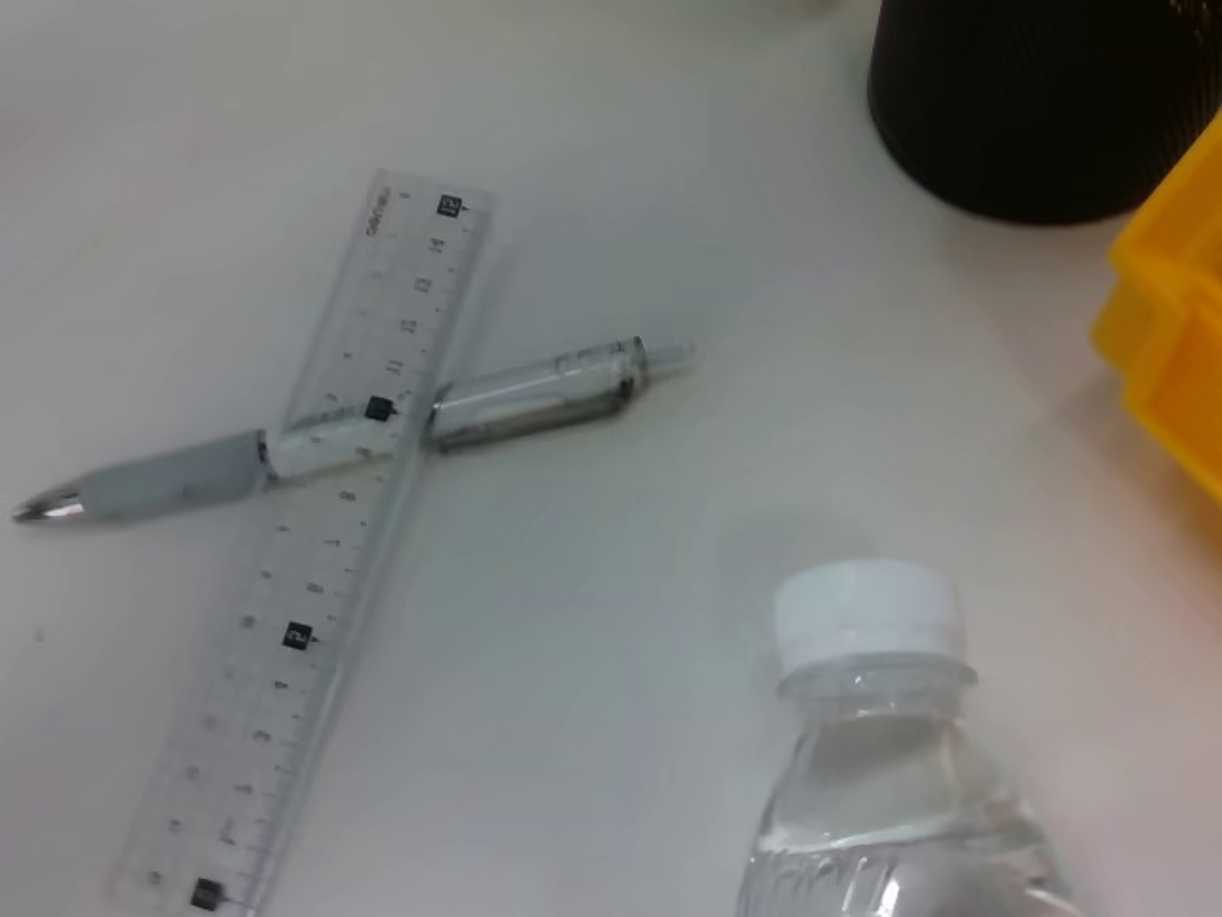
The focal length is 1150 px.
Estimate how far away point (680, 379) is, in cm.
26.0
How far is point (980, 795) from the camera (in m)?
0.21
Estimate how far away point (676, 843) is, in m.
0.22
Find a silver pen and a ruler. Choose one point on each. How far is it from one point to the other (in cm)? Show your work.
Silver pen: pixel (592, 383), depth ≈ 25.1 cm
Ruler: pixel (231, 778), depth ≈ 23.0 cm
Gap across the image ≈ 10.6 cm
Depth gap = 25.1 - 23.0 = 2.1 cm
Distance = √(gap across the image² + depth gap²) = √(10.6² + 2.1²) = 10.8 cm
